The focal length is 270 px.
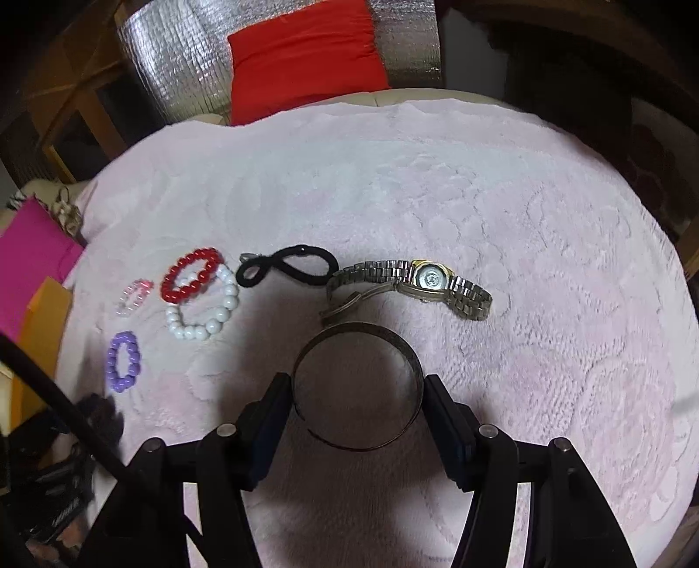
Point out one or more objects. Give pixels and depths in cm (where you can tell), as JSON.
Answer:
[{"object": "metal watch", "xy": [430, 277], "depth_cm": 14.9}, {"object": "red cushion", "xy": [305, 57]}, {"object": "black hair tie", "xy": [288, 261]}, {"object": "towel", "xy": [524, 218], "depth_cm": 16.0}, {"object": "metal cuff bangle", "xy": [358, 329]}]

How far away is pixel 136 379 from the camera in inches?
5.93

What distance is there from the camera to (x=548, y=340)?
4.66 inches

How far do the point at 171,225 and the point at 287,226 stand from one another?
6.86 inches

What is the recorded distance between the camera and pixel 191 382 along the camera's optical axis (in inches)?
5.54

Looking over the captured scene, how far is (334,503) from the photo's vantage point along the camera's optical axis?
0.322ft

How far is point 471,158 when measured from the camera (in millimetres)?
202

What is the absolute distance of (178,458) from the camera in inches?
2.39

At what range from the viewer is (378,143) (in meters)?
0.235

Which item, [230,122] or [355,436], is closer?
[355,436]

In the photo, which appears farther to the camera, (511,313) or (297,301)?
(297,301)

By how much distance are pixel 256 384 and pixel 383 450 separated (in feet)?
0.242

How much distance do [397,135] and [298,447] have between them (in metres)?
0.286

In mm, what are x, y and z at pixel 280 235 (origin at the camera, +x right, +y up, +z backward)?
(-53, 53, -187)

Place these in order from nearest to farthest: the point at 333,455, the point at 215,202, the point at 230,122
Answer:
the point at 333,455 < the point at 215,202 < the point at 230,122

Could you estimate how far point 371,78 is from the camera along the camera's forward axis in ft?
1.492

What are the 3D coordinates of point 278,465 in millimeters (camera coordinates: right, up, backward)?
(-37, -77, -111)

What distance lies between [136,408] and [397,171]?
0.922 feet
